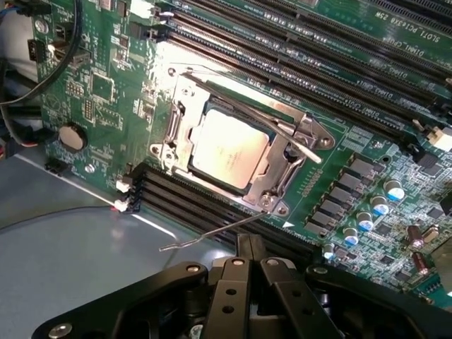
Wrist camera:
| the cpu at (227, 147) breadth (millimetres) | 38 |
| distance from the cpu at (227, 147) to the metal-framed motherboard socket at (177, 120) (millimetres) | 34 |
